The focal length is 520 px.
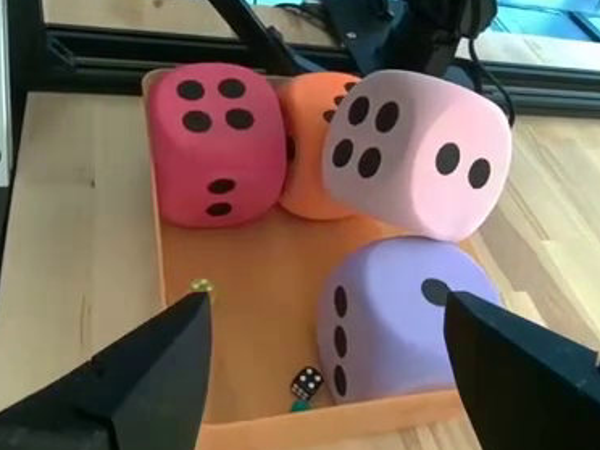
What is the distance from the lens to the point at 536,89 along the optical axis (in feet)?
1.945

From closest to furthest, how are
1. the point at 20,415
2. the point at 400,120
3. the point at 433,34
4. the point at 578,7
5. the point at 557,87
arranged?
the point at 20,415 < the point at 400,120 < the point at 433,34 < the point at 557,87 < the point at 578,7

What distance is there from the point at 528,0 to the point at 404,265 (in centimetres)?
343.2

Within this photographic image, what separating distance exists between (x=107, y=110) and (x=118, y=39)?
81 mm

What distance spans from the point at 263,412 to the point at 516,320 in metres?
0.224

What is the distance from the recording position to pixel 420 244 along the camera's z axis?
274 mm

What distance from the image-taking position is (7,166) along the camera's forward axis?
0.348 m

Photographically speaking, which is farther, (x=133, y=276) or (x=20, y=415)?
(x=133, y=276)

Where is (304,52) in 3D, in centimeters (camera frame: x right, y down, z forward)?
(0.4, -17.7, 53.0)

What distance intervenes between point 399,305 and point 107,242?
0.200 m

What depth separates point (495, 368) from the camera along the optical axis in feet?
0.279

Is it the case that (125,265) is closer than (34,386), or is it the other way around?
(34,386)

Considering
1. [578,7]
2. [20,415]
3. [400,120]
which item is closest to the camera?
[20,415]

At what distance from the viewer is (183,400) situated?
0.082m

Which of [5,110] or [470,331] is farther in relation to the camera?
[5,110]

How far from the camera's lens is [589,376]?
0.225 feet

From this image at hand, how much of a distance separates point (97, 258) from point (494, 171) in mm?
241

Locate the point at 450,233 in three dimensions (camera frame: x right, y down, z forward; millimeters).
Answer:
(80, 4, 276)

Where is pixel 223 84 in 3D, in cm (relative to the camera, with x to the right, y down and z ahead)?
(-4.7, -8.5, 31.4)

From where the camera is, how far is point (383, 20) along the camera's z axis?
1.937 ft

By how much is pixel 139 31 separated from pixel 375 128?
1.044 ft

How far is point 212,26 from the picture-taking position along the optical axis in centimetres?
53.6

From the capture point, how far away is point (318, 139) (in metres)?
0.314
